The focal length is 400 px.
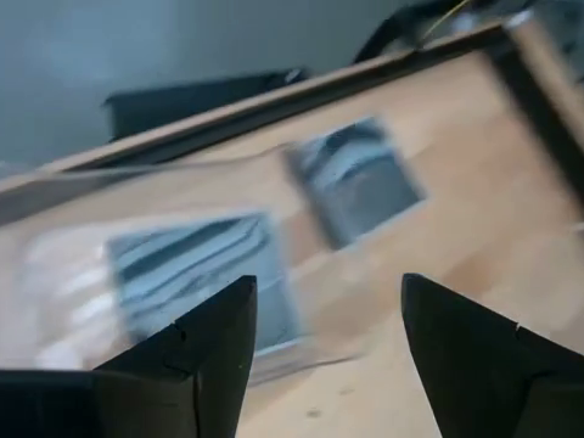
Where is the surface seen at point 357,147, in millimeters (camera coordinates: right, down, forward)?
(76, -83, 466)

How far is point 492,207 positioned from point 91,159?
478 mm

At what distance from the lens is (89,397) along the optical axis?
1.39 inches

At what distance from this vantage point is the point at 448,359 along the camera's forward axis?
3.10 inches

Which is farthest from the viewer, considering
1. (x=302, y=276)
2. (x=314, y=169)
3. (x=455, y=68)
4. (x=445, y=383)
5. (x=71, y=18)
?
(x=71, y=18)

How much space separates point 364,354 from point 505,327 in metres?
0.344

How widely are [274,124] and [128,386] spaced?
413mm

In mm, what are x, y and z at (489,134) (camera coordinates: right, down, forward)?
(280, -120, 566)

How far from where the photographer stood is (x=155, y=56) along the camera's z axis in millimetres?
1368

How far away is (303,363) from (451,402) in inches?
12.12

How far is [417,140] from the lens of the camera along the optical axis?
1.673ft

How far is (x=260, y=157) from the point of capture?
1.370ft

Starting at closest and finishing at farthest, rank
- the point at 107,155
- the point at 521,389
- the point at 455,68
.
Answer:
the point at 521,389
the point at 107,155
the point at 455,68

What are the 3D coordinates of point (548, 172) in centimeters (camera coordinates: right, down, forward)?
(37.8, -6.9, 58.9)

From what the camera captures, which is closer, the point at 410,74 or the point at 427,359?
the point at 427,359

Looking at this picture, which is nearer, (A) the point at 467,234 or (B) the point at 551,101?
(A) the point at 467,234

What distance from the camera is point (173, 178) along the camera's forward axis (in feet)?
1.232

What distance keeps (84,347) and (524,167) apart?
594mm

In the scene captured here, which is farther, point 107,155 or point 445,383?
point 107,155

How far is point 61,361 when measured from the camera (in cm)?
29.8

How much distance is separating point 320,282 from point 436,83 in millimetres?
345

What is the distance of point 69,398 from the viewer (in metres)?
0.035

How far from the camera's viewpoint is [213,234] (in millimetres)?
374
